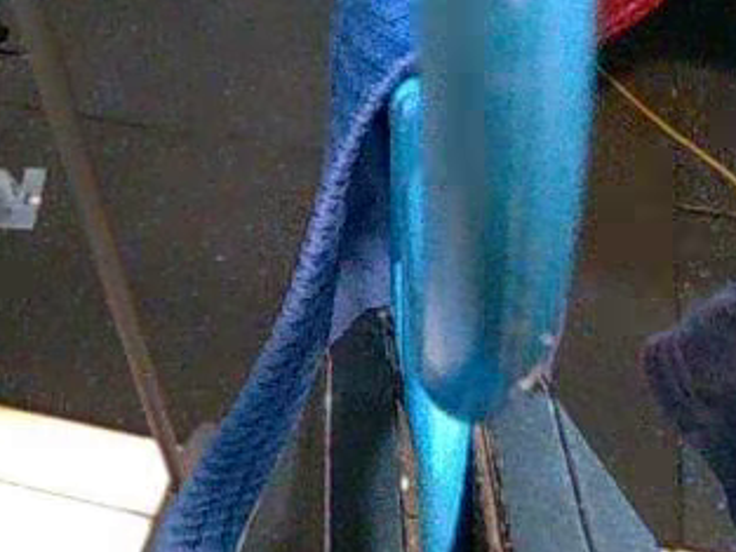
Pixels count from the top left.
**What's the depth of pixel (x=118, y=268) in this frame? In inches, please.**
24 in

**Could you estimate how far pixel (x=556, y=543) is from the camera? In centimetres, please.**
8 cm

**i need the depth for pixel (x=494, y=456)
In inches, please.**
3 in

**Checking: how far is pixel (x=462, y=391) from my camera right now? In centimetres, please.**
7 cm

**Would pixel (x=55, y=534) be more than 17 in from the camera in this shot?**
yes

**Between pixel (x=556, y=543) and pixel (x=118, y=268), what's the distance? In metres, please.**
0.56 m

